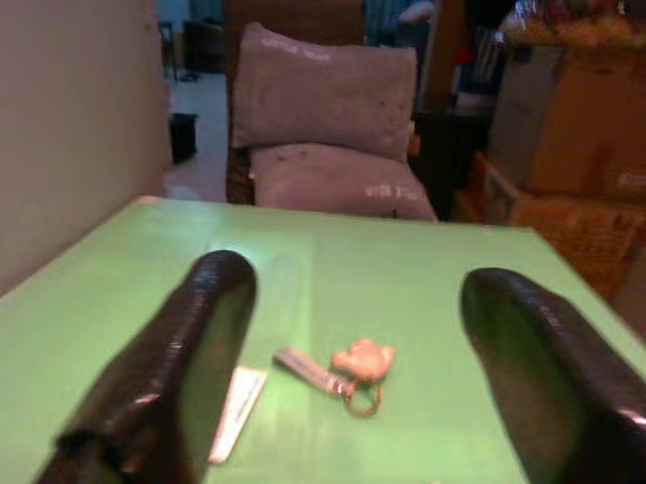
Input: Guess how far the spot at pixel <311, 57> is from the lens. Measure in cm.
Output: Approx. 88.8 centimetres
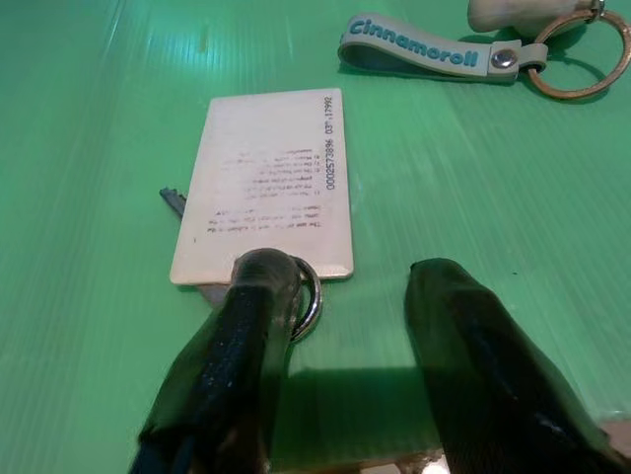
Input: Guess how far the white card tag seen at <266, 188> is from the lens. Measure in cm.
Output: Approx. 13.2 centimetres
